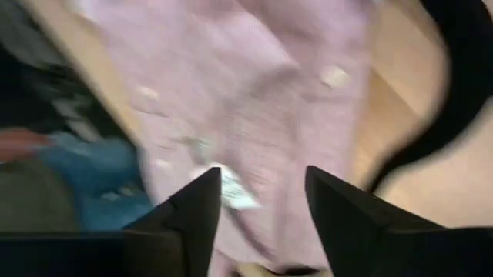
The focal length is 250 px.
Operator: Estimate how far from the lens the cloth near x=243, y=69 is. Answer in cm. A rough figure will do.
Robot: 23 cm
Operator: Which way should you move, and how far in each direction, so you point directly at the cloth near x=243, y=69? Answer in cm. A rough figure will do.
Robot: Left 1 cm, up 3 cm
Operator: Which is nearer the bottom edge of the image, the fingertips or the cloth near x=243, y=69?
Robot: The fingertips
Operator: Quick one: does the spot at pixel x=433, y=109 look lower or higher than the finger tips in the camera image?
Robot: Higher
